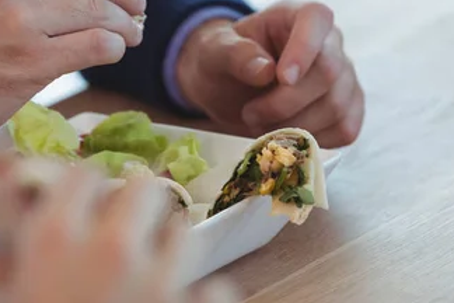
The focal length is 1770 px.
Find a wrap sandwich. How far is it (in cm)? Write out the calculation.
Pixel: (279, 176)
Endpoints: (210, 208), (321, 163)
Apparent span = √((321 - 210)² + (208 - 163)²) = 120 px
Actual span ≈ 6.4 cm
Depth = focal length × actual span / apparent span = 1770 × 6.4 / 120 = 94.4 cm
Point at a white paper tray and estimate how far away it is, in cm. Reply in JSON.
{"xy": [203, 190], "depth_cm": 101.3}
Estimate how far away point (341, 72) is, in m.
1.160
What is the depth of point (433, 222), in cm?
101.0
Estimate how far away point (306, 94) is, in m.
1.153
